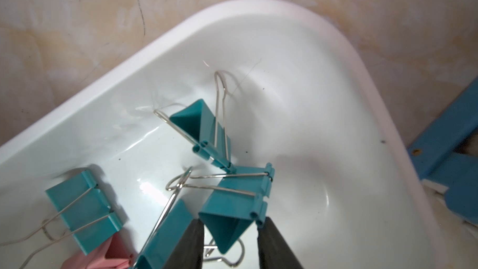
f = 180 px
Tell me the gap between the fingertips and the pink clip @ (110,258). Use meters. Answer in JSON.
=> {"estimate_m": 0.102}
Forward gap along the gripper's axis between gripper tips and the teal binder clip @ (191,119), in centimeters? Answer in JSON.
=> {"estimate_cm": 2.6}
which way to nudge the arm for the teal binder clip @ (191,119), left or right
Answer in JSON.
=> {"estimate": "left"}
